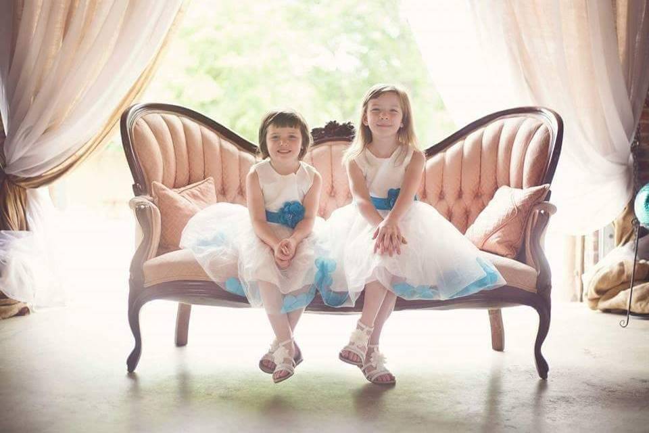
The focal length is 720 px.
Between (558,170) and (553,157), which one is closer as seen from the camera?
(553,157)

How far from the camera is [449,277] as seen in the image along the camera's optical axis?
2.36 metres

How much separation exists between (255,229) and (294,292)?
281mm

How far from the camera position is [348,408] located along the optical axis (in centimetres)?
223

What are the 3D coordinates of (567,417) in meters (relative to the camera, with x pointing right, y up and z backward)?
(0.73, -0.60, -2.16)

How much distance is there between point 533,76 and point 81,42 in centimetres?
235

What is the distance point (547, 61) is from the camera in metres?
3.75

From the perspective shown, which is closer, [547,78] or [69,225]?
[547,78]

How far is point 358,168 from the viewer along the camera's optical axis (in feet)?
8.68

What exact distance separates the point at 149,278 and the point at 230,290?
322mm

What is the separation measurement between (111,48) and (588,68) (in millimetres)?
2511

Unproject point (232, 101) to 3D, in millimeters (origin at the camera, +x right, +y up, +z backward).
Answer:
(-1103, 1378, -8609)

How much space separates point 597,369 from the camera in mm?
2744

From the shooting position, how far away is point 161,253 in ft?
9.02

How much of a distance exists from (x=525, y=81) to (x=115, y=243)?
15.6 ft

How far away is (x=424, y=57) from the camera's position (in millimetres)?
3834

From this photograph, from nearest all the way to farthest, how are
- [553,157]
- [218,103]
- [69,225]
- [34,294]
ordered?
[553,157] < [34,294] < [69,225] < [218,103]

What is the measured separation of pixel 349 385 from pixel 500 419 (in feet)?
1.87

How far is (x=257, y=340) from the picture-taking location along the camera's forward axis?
3.25m

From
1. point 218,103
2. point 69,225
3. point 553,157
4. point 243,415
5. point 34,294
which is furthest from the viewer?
point 218,103

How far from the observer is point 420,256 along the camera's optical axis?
2379mm

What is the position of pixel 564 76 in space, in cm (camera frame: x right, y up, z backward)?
(125, 73, -375)

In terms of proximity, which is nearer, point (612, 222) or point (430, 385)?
point (430, 385)
